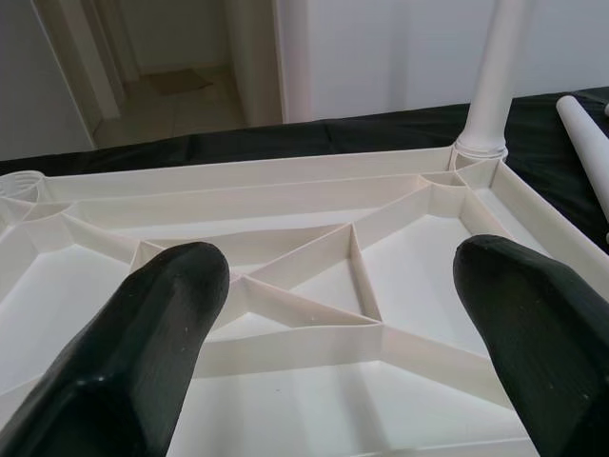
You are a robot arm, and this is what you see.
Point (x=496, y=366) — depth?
3.3 inches, roughly.
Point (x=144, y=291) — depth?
Point (x=144, y=291) sits about 2.7 inches away.
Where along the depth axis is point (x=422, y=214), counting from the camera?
Close to 13.0 inches.
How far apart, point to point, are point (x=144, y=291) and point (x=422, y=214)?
11.5 inches or so.
